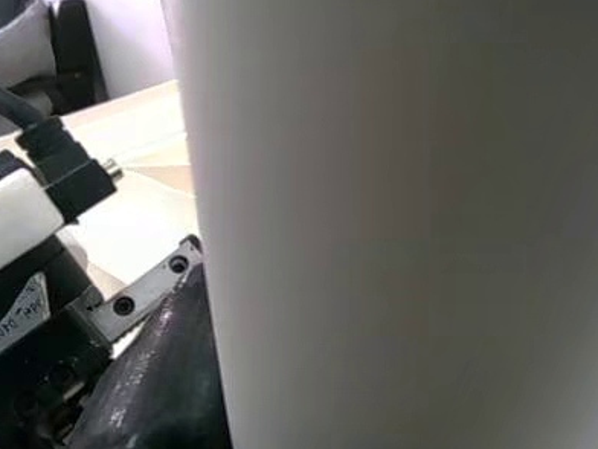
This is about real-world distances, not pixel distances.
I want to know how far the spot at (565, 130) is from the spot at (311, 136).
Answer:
0.8 in
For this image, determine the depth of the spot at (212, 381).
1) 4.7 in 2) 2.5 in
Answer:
2
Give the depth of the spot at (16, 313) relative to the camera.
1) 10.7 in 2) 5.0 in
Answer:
2
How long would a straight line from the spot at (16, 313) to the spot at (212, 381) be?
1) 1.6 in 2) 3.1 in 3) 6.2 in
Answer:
2
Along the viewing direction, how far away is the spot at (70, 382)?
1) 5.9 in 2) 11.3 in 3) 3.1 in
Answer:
1
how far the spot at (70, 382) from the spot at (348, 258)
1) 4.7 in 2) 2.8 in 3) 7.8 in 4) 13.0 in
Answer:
1
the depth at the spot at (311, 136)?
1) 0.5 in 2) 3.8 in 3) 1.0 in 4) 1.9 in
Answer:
4
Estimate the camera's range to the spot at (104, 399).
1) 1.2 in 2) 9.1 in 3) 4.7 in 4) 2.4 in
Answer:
4
